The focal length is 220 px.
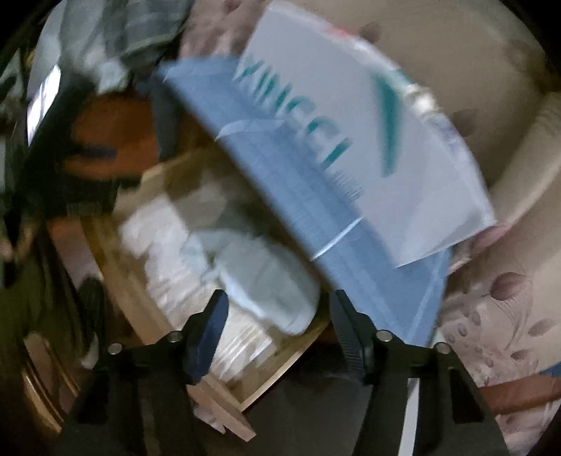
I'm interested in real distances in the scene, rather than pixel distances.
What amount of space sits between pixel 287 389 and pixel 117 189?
479mm

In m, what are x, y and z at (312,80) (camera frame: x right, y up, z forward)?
(0.030, 0.143, 0.158)

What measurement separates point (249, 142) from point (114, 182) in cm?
13.9

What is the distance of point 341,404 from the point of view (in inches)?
10.24

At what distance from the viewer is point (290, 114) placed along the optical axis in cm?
19.7

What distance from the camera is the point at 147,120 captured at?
2.345 ft

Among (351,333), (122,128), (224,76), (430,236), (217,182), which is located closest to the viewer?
(351,333)

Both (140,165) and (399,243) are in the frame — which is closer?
(399,243)

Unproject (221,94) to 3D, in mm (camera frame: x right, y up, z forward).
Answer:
(-60, 147, 182)

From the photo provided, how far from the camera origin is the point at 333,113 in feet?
0.546

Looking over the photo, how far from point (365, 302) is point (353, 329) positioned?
0.271ft

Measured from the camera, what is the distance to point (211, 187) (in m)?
0.384

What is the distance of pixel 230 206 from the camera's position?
0.386 metres

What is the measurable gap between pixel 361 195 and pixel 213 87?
0.193 meters

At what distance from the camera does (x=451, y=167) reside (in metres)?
0.118

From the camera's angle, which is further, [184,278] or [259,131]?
[184,278]

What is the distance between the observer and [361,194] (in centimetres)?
19.2
